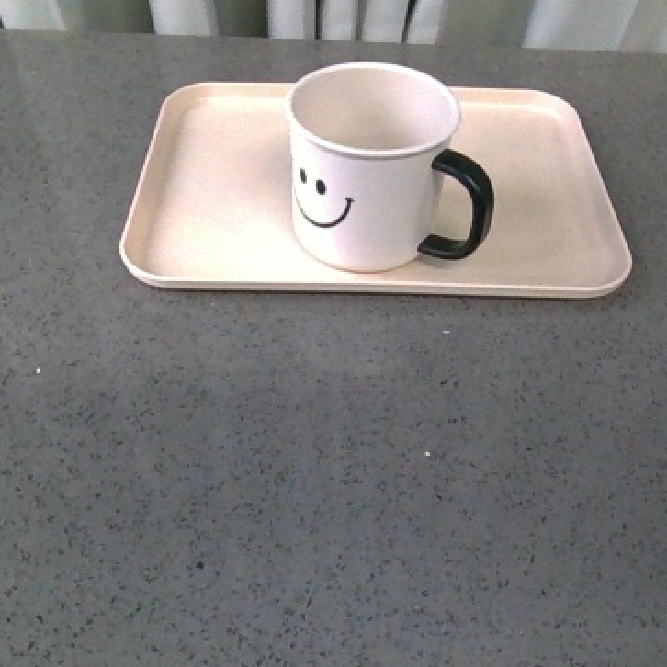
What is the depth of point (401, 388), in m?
0.385
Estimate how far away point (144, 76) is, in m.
0.596
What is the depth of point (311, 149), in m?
0.385
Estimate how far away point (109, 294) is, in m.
0.430
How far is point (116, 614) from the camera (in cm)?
30.6
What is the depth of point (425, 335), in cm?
41.0
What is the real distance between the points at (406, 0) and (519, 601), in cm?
52.0
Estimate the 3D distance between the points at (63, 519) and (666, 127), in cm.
51.7
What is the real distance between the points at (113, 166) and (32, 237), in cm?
8.9
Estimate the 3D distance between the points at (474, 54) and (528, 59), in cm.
4.6
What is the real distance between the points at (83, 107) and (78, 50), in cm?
9.5
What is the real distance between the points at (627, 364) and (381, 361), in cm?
13.8
